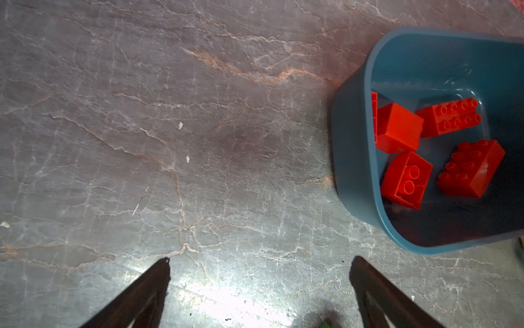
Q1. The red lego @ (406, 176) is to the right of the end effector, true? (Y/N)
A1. Y

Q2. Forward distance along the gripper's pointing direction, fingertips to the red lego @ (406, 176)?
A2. That'd be 10.1 cm.

